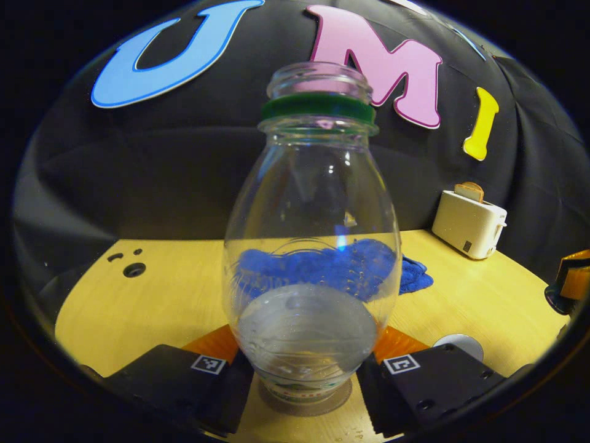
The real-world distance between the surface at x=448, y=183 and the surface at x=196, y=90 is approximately 647 mm.
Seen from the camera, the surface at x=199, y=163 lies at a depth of 307 mm.
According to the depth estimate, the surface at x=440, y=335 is 173 mm from the camera.
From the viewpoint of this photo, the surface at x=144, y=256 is 317 mm away.
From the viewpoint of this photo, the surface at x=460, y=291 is 252 mm away.
